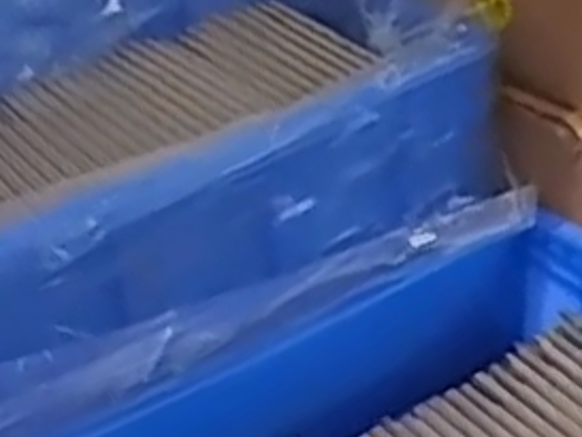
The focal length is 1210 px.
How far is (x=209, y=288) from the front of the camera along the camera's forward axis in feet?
2.049

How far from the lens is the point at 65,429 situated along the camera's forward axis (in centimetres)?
60.3

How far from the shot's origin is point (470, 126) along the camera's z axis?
2.351 ft

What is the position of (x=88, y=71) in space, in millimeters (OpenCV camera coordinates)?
(-127, -92, 759)

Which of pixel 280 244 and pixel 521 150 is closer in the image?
pixel 280 244

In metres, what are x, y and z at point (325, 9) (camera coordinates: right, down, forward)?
(0.023, -0.142, 0.840)

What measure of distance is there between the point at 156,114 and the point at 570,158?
0.251m

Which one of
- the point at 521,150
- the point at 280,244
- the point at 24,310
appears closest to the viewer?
the point at 24,310

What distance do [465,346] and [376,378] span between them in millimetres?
58

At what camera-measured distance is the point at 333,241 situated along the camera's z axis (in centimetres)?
67.1

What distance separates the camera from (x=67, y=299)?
1.915 feet

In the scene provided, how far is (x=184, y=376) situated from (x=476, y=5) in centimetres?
27.0

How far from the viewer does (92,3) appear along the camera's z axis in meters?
0.794

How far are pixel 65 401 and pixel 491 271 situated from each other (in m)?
0.259

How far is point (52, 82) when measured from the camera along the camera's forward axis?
2.494ft

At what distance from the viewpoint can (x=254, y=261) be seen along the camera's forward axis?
0.629 meters

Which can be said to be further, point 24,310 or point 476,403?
point 476,403

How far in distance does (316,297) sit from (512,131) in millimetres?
162

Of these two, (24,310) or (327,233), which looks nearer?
(24,310)

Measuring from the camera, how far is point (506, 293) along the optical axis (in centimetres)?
70.6

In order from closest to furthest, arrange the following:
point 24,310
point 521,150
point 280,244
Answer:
point 24,310, point 280,244, point 521,150

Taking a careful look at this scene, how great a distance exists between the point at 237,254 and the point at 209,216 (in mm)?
29

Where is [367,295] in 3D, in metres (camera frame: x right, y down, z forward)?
(0.043, 0.043, 0.677)
